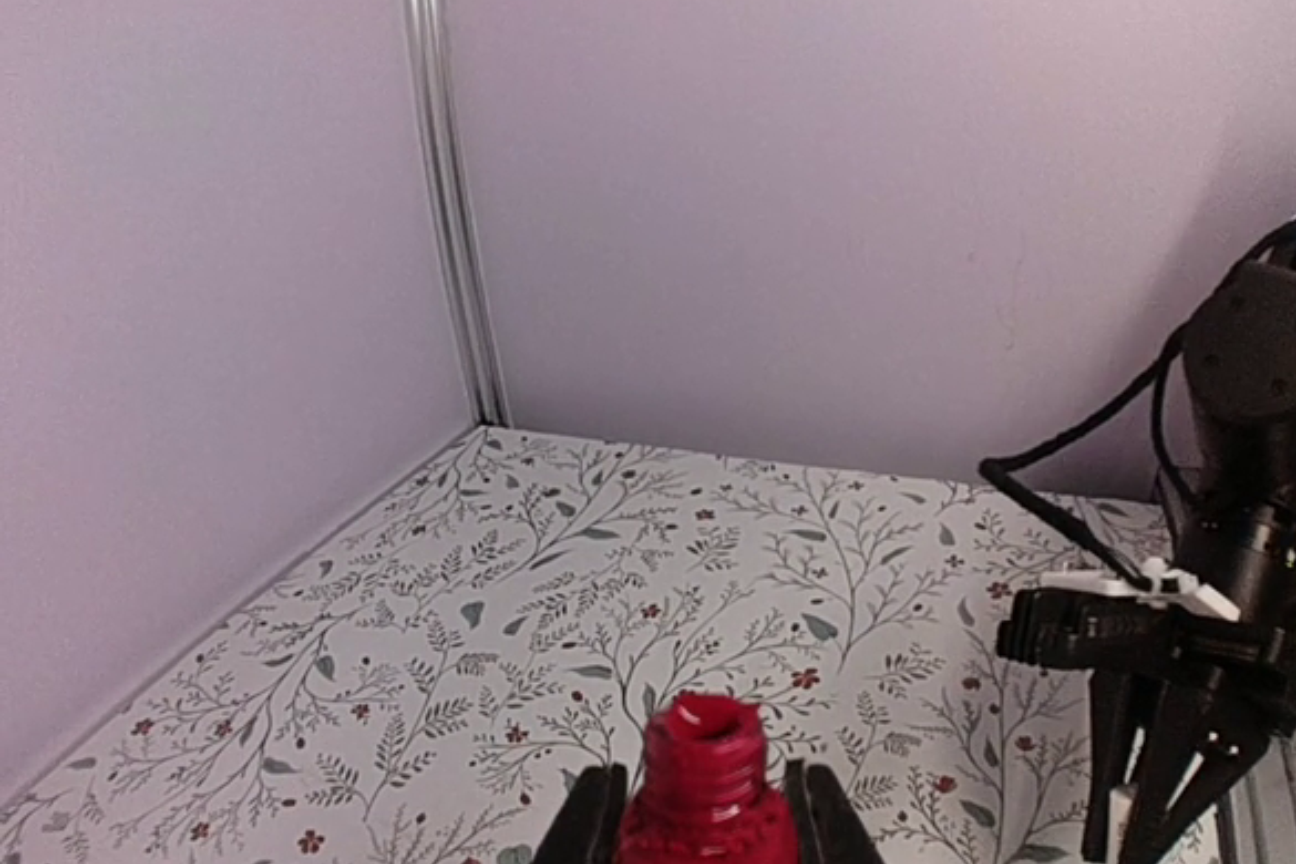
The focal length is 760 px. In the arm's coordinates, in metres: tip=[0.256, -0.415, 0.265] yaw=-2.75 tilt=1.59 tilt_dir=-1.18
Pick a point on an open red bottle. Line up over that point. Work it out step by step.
Open red bottle: at (705, 849)
Where the gripper would land: below the image
Error right in the image ≈ 0.002 m
Error up in the image ≈ -0.022 m, after correcting for the viewing angle (in raw pixels, the point is above the landing spot)
Image right, in the arm's axes = (cos(yaw), sin(yaw)) = (cos(-2.75), sin(-2.75)) = (-0.924, -0.382)
Image up, in the arm's axes = (-sin(yaw), cos(yaw)) = (0.382, -0.924)
Move = error right · image right + error up · image up = 0.002 · (-0.924, -0.382) + (-0.022) · (0.382, -0.924) = (-0.010, 0.020) m
Goal = tip + move = (0.256, -0.415) + (-0.010, 0.020) = (0.246, -0.395) m
Distance to move = √((-0.010)² + 0.020²) = 0.022 m
Lined up before moving (within 0.02 m)? 0.022 ≥ 0.02, so no
